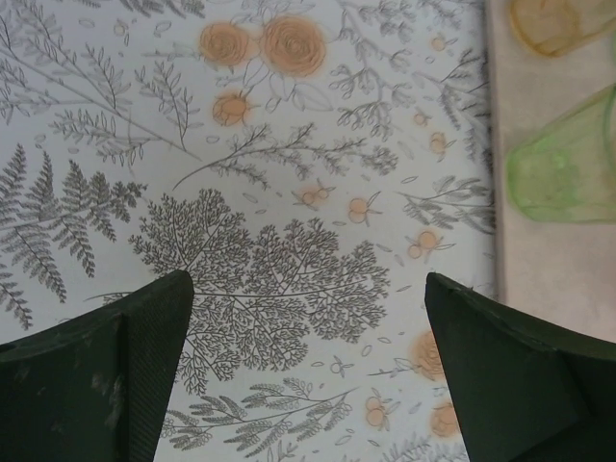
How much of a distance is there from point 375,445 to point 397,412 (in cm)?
2.2

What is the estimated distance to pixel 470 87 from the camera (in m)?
0.245

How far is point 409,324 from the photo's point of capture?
22.3 centimetres

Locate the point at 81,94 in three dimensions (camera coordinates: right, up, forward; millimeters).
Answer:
(-120, 74, 201)

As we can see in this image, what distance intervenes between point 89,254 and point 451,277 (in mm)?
205

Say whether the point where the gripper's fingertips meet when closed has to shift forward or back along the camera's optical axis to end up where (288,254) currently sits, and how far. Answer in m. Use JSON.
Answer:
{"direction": "forward", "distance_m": 0.064}

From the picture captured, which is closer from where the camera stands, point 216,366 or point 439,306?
point 439,306

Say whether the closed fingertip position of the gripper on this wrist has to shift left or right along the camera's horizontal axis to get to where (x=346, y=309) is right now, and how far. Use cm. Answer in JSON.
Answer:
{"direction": "right", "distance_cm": 2.3}

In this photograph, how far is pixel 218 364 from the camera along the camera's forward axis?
20.0 cm

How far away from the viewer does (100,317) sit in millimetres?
96

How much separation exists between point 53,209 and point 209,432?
0.464 ft

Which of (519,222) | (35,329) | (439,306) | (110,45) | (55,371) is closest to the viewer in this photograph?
(55,371)

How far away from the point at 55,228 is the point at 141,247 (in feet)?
0.142

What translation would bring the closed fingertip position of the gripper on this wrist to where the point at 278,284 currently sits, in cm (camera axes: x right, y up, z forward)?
(-1.6, -1.1, 6.1)

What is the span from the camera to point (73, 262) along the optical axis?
192 millimetres

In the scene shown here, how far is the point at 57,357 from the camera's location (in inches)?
2.77

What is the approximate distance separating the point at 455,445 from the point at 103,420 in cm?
20.9

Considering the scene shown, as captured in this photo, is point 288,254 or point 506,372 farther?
point 288,254

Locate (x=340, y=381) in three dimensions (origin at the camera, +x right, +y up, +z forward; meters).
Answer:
(0.020, -0.084, 0.212)

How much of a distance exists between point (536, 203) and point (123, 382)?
0.229 m

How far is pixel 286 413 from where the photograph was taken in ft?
0.670

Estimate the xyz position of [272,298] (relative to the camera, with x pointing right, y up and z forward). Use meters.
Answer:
(-0.017, -0.037, 0.209)

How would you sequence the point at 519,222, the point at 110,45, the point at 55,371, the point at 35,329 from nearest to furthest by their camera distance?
1. the point at 55,371
2. the point at 35,329
3. the point at 110,45
4. the point at 519,222

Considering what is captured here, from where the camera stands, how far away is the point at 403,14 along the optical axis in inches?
9.55

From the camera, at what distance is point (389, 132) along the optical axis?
0.232 metres

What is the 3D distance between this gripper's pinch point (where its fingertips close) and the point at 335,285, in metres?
0.070

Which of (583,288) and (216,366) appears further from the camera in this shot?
(583,288)
